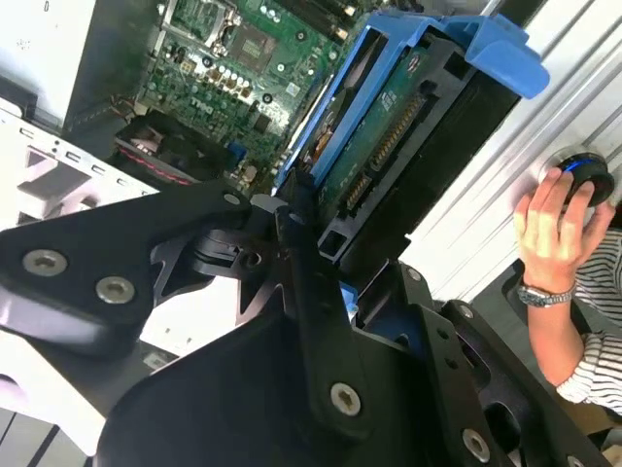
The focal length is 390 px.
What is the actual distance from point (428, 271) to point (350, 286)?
46.9cm

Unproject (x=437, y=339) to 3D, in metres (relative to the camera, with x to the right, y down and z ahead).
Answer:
(0.030, 0.025, 0.090)

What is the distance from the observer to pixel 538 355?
66.0 centimetres

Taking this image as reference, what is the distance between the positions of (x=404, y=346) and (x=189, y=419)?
2.17 inches

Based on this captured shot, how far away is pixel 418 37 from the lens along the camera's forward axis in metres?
0.120

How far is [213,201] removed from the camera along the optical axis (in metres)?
0.106

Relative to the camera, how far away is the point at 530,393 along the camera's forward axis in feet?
0.301

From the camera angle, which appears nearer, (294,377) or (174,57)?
(294,377)

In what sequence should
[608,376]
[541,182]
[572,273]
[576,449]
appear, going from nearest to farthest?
1. [576,449]
2. [541,182]
3. [572,273]
4. [608,376]

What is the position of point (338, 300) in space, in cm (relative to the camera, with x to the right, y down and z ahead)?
(0.7, 1.5, 8.6)

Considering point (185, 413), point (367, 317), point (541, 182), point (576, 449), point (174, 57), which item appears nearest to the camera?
point (185, 413)

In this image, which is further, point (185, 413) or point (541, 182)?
point (541, 182)

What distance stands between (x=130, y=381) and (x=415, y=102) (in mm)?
98

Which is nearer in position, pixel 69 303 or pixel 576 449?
pixel 69 303

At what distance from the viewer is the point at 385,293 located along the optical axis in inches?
4.81

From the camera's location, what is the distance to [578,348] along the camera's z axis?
624 millimetres

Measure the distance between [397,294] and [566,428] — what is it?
0.050 m

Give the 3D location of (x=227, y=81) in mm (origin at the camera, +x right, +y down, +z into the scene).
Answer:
(-89, -165, 420)

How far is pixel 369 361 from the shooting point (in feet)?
0.269

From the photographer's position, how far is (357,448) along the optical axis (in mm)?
61

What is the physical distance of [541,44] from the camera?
410 mm

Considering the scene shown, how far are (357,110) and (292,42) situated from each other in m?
0.302

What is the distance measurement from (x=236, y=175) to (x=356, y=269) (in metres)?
0.341
